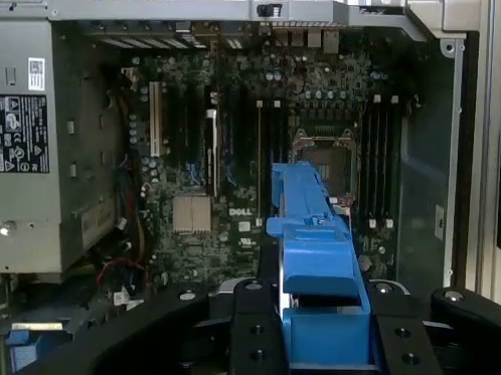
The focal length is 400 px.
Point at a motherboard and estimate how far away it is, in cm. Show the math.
Pixel: (197, 198)
Edges: (132, 154), (398, 154)
Size in the image = 398 − 132 = 266 px
Real size ≈ 31.8 cm
Depth = focal length × real size / size in the image = 400 × 31.8 / 266 = 47.8 cm
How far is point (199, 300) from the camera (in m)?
0.107
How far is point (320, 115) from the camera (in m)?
0.470
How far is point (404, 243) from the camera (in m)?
0.474
